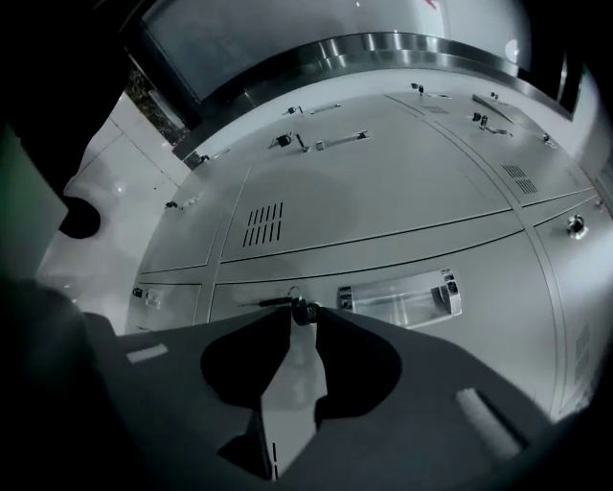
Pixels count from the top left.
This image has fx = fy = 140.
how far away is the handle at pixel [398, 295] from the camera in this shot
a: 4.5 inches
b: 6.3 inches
a: 4.5 inches
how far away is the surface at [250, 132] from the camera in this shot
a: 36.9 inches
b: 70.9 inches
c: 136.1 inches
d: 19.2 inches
d: 19.2 inches
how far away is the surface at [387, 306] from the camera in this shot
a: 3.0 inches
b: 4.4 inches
b: 4.4 inches
